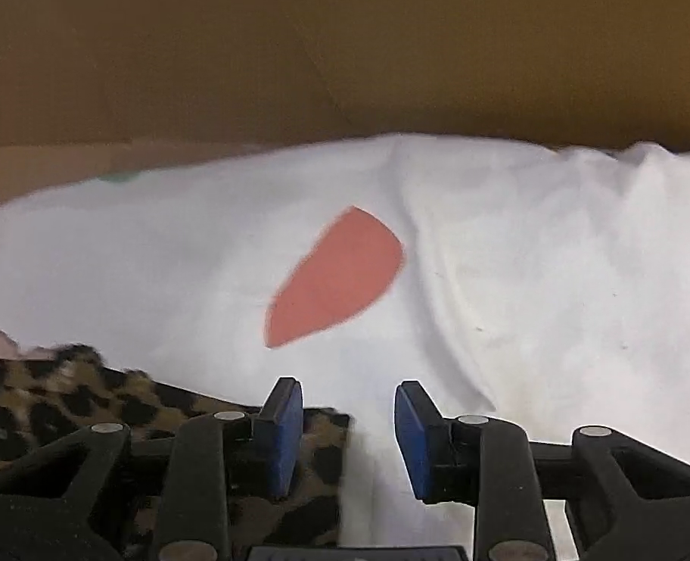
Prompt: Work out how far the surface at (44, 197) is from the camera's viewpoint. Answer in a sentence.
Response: The depth of the surface at (44, 197) is 394 millimeters.

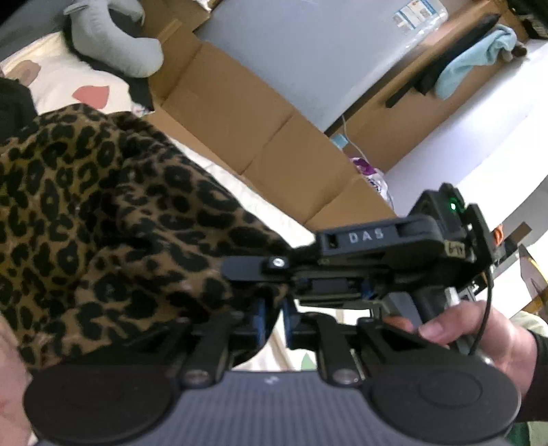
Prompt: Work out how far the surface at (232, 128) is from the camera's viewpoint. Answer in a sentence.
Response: The depth of the surface at (232, 128) is 577 millimeters.

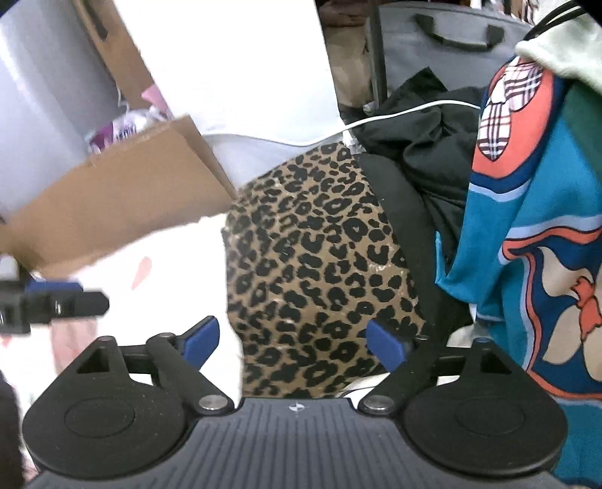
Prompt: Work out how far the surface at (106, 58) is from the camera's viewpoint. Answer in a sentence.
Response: The depth of the surface at (106, 58) is 439 millimeters.

